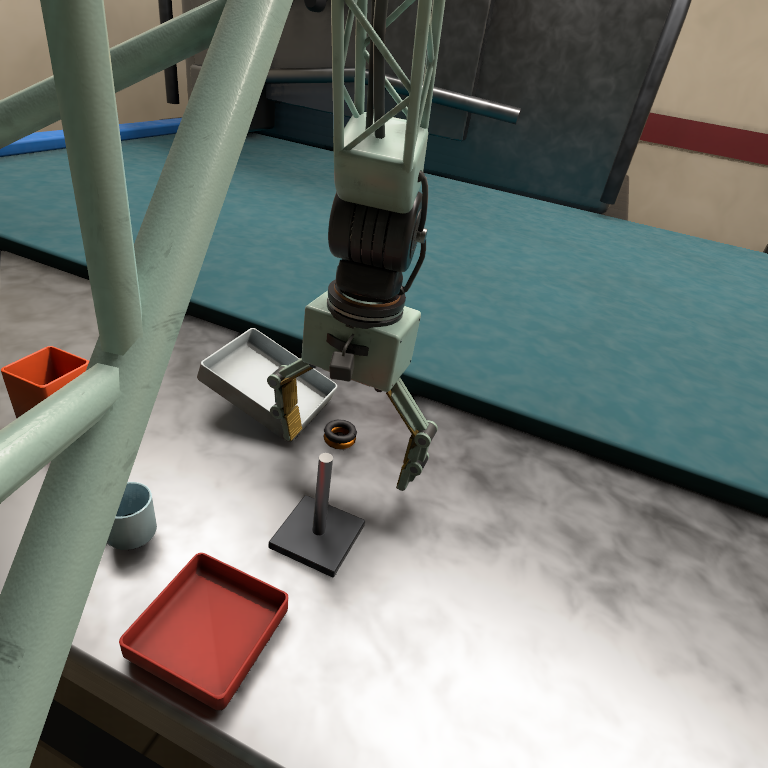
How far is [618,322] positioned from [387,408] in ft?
2.214

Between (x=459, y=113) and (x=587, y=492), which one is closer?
(x=587, y=492)

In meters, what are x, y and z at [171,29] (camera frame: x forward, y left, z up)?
(0.094, 0.039, 0.064)

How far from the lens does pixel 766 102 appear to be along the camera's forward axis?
4208 millimetres

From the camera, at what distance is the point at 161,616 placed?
54.0 cm

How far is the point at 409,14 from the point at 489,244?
111.2cm

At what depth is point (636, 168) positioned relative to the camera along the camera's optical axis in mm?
4766

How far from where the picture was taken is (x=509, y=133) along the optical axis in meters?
2.157

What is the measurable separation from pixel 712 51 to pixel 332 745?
5493 mm

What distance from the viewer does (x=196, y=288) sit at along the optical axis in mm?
1080

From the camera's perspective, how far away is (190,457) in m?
0.738

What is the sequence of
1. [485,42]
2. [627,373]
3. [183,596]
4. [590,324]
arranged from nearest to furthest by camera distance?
[183,596] < [627,373] < [590,324] < [485,42]

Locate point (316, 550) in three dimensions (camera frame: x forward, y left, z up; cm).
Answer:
(62.3, 8.1, -20.0)

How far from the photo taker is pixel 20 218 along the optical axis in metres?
1.258

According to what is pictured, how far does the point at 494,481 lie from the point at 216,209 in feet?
2.440

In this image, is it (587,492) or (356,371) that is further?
(587,492)

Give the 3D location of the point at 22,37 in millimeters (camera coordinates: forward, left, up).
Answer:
(2828, 1973, 1891)

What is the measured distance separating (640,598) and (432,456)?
1.089 ft

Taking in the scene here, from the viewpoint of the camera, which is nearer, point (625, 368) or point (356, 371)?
point (356, 371)

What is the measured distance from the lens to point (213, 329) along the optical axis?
3.397 ft

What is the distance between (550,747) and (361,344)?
1.443 feet

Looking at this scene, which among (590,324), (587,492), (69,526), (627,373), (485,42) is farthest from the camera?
(485,42)

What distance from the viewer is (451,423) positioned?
34.94 inches
